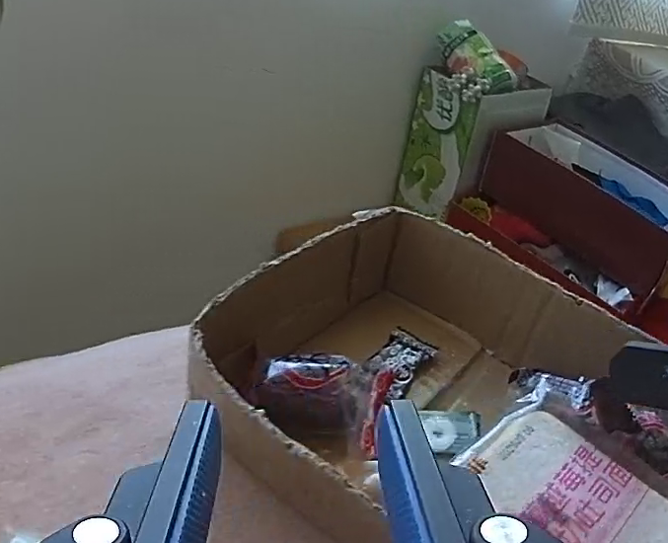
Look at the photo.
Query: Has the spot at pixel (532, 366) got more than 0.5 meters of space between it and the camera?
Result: No.
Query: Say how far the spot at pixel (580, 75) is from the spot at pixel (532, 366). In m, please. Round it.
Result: They're about 0.95 meters apart.
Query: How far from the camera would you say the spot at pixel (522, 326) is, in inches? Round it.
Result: It's 13 inches away.
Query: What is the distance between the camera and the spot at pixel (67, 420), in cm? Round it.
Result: It's roughly 27 centimeters from the lens.
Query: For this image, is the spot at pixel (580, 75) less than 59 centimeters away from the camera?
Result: No.
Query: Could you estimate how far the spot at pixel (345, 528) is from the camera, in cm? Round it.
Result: The depth is 23 centimeters.
